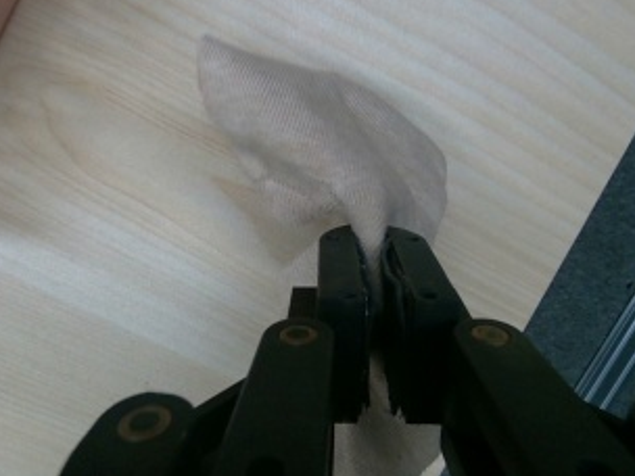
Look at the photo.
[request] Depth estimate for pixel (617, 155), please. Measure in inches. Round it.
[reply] It's 7 in away.
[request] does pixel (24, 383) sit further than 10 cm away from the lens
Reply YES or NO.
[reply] YES.
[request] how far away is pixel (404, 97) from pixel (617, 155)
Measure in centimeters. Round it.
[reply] About 10 cm apart.
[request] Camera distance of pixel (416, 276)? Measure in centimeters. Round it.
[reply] 9 cm, roughly.
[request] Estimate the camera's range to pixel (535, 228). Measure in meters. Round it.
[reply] Looks like 0.19 m.
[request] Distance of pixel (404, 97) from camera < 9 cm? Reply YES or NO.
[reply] NO.
